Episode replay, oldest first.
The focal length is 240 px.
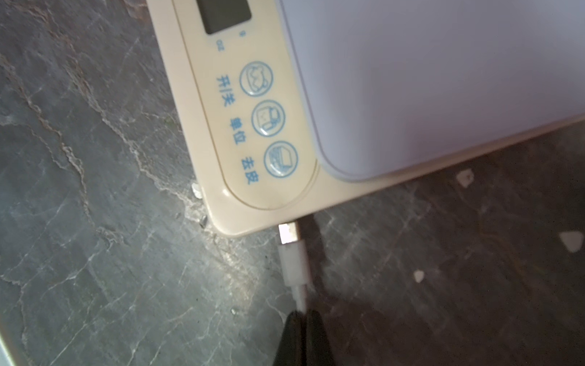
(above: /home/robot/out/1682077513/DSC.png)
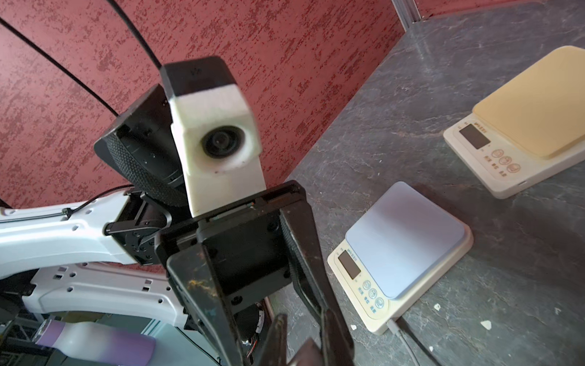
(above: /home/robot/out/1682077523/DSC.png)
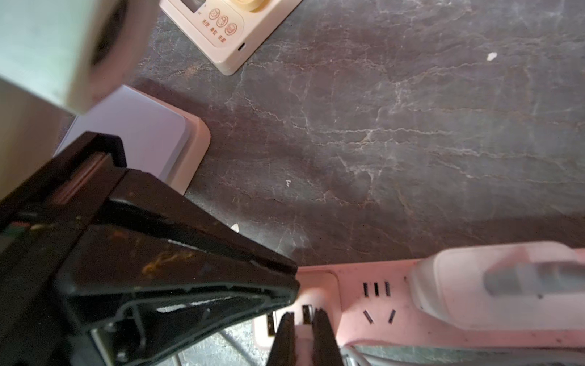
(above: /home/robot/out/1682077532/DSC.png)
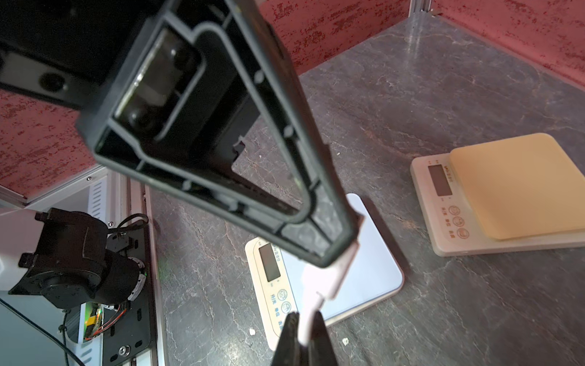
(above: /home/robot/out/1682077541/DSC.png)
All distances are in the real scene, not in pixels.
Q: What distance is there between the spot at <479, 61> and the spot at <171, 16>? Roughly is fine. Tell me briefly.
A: Best guess: 57 cm.
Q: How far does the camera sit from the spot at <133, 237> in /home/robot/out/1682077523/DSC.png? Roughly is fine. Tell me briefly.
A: Maybe 23 cm.
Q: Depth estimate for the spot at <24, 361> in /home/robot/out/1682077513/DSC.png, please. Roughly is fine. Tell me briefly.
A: It's 12 cm away.
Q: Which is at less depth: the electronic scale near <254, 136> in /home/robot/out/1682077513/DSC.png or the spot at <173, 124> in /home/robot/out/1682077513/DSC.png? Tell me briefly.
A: Pretty sure it's the electronic scale near <254, 136> in /home/robot/out/1682077513/DSC.png.
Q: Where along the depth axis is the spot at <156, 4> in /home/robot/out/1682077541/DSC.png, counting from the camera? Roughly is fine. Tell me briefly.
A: 7 cm from the camera.
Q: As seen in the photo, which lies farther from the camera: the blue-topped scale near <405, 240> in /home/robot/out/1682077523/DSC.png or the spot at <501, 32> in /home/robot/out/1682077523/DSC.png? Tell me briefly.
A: My answer is the spot at <501, 32> in /home/robot/out/1682077523/DSC.png.
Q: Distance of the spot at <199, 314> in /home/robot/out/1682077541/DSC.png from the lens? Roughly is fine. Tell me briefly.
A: Close to 33 cm.
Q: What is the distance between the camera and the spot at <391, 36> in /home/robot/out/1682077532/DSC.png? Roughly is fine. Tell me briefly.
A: Roughly 21 cm.
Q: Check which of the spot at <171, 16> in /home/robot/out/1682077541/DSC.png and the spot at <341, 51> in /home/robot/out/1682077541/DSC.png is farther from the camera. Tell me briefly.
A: The spot at <341, 51> in /home/robot/out/1682077541/DSC.png sits farther back.
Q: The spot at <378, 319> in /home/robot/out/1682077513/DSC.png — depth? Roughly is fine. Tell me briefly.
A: Estimated at 10 cm.
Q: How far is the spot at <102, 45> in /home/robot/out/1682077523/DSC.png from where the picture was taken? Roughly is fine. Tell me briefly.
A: Close to 48 cm.
